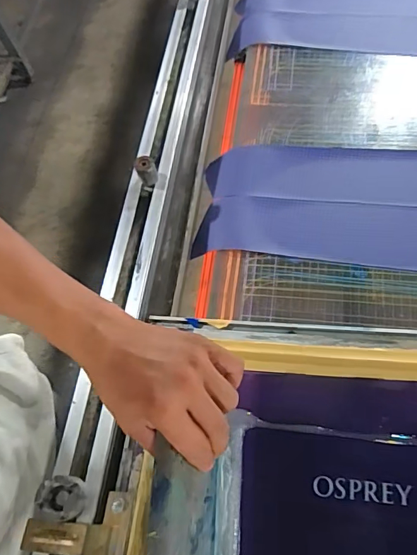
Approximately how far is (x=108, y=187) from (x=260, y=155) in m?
1.209

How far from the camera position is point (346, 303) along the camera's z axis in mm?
516

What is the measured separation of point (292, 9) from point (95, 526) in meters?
0.842

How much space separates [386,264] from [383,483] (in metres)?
0.256

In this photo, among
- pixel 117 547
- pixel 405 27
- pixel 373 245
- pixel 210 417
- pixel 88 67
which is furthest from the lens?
pixel 88 67

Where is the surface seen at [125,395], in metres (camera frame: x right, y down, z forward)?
(-0.059, 0.087, 0.322)

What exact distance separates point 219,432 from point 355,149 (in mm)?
463

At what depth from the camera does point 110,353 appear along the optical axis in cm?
33.3

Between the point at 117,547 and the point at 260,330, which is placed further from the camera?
the point at 260,330

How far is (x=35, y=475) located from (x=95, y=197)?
137.4 centimetres

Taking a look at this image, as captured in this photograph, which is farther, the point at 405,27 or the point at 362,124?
the point at 405,27

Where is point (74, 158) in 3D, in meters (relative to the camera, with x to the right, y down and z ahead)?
(-0.513, -0.457, 1.814)

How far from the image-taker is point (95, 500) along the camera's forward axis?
0.427 m

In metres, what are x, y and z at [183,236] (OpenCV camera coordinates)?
(-0.030, -0.052, 0.588)

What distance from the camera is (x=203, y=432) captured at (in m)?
0.324

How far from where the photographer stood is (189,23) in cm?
79.4

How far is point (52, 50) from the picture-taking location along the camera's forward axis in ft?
6.861

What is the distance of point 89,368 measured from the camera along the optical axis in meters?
0.338

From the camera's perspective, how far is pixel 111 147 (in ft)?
5.889

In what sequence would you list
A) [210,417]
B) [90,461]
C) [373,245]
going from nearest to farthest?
[210,417] → [90,461] → [373,245]

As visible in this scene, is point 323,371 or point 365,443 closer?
point 365,443

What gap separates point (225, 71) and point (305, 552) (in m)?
0.733

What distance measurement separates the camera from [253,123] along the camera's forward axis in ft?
2.217
